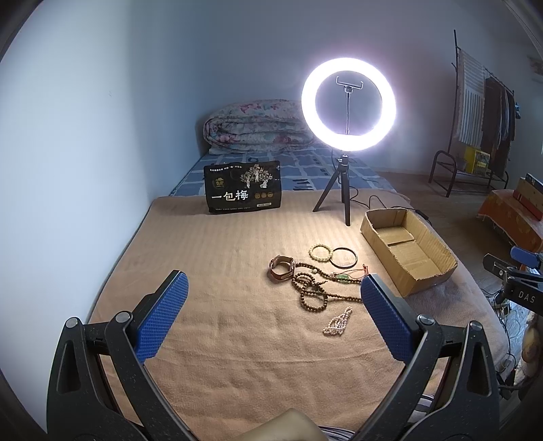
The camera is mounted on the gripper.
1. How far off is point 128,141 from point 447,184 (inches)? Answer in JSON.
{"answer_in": 102.4}
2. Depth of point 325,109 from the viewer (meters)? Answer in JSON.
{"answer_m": 0.491}
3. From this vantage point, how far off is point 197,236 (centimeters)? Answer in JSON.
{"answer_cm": 55.6}
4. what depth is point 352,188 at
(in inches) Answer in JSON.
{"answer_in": 32.9}
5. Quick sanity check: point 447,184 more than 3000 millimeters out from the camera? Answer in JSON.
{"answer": false}
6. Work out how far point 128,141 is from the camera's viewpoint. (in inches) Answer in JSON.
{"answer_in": 20.1}
